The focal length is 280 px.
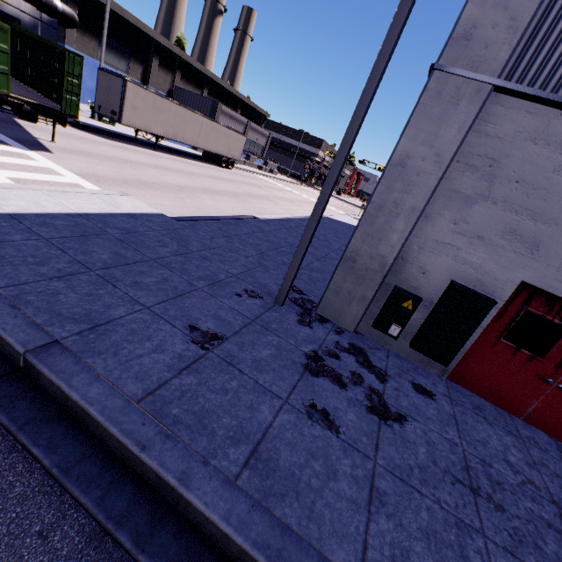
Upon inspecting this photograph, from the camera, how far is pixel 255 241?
957 centimetres

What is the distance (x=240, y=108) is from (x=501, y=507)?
6215 cm

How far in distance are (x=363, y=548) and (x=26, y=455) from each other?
9.97ft

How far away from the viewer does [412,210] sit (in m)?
5.18

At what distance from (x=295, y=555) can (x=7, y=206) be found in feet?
24.1

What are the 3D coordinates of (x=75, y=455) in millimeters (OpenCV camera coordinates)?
(-1807, 1536, 2477)

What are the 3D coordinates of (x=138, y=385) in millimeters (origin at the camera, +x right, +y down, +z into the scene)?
(-1571, 1146, 3094)

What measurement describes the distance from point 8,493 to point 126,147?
21.4 metres

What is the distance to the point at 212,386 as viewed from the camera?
11.3 feet

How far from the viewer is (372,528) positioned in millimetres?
2662

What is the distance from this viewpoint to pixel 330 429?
3.53m

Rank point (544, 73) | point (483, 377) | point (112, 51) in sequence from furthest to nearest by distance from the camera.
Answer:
point (112, 51), point (483, 377), point (544, 73)

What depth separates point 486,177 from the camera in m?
4.82

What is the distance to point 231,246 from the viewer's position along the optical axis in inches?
326

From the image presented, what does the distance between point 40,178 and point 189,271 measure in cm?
625

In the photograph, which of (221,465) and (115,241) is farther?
(115,241)

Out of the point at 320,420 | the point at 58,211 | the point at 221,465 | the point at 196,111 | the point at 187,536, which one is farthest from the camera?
the point at 196,111

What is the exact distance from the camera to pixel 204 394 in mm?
3299

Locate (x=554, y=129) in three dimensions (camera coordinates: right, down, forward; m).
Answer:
(4.24, -2.35, 4.36)

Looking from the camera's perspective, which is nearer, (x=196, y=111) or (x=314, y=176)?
(x=196, y=111)

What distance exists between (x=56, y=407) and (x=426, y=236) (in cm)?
600

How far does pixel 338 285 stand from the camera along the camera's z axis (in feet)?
19.8

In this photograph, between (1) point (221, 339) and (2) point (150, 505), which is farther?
(1) point (221, 339)
